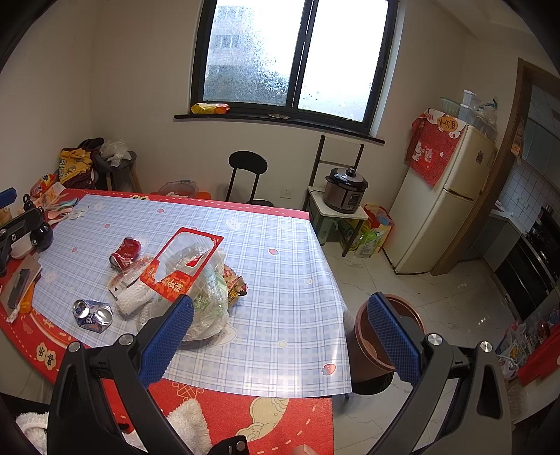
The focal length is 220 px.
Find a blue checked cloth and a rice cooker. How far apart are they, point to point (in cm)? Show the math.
Blue checked cloth: pixel (282, 335), depth ≈ 44.7 cm
Rice cooker: pixel (345, 188), depth ≈ 132.4 cm
Difference in the image plane ≈ 66.4 cm
Depth difference = 132.4 − 44.7 = 87.7 cm
Straight-line distance = √(difference in the image plane² + depth difference²) = √(66.4² + 87.7²) = 110.0 cm
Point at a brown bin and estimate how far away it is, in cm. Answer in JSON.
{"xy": [370, 362], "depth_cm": 45.1}
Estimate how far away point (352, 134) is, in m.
1.459
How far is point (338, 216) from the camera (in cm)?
142.3
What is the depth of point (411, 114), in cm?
132.1
